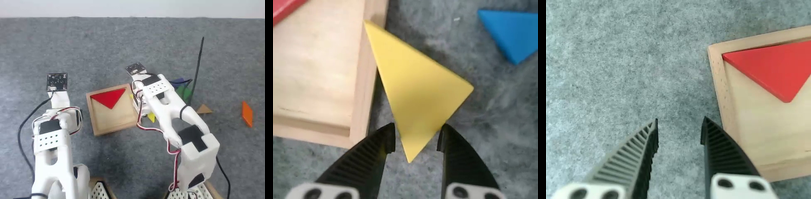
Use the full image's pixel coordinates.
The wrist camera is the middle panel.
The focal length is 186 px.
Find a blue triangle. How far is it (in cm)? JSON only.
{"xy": [513, 33], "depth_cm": 9.3}
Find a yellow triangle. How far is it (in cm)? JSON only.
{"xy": [416, 91], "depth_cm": 10.2}
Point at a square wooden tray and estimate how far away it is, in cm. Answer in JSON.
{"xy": [366, 83], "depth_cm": 10.9}
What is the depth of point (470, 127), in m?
0.127
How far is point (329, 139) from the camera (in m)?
0.126
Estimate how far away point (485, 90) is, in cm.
11.5
